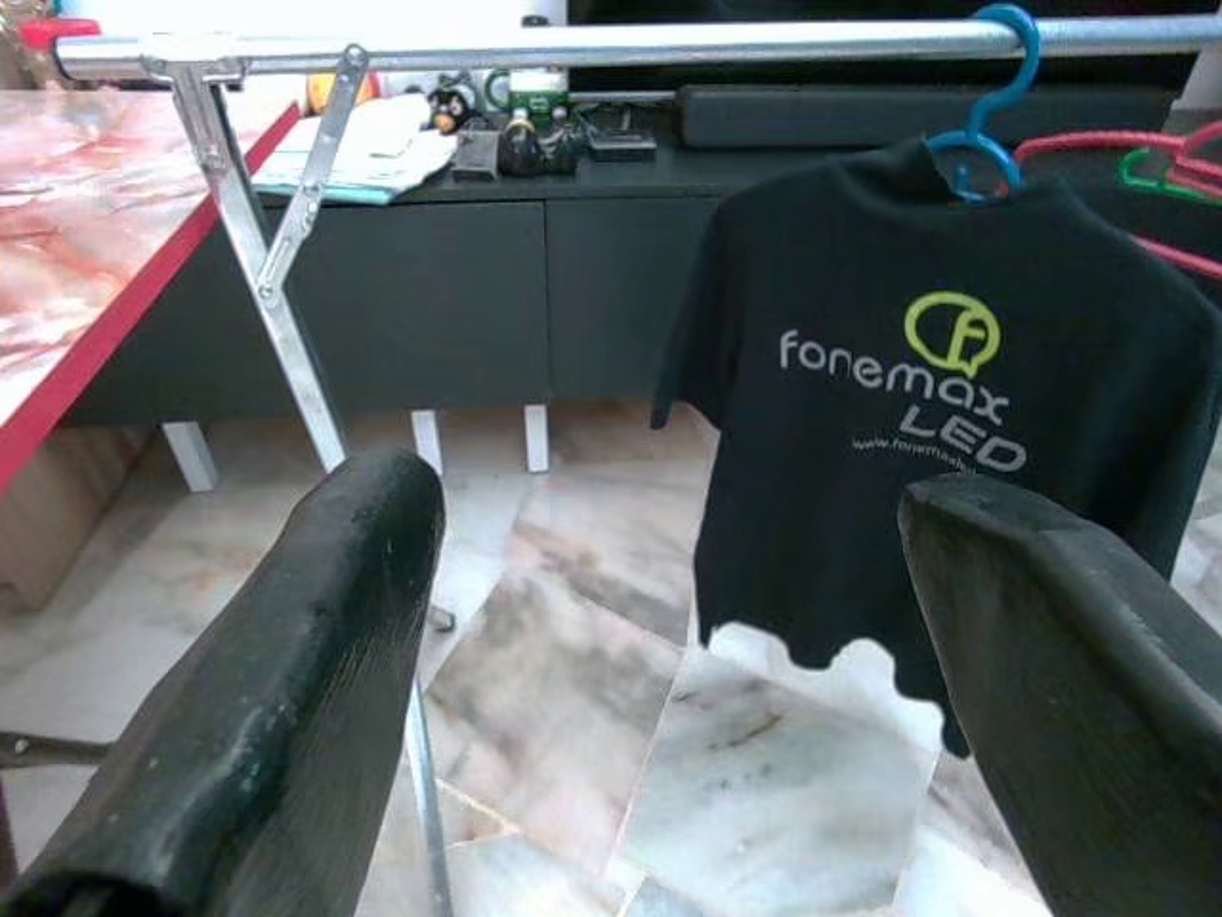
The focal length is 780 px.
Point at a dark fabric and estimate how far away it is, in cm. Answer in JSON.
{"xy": [1083, 673], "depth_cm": 6.6}
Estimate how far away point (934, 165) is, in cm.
52.9
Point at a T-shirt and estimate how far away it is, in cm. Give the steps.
Location: (884, 333)
Endpoints: (670, 354), (1185, 526)
Apparent span = sqrt((1185 - 670)**2 + (526 - 354)**2) = 543 px
Actual span ~ 42.8 cm
Distance = focal length * actual span / apparent span = 780 * 42.8 / 543 = 61.5 cm
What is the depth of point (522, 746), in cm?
99.7
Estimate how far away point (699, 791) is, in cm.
95.6
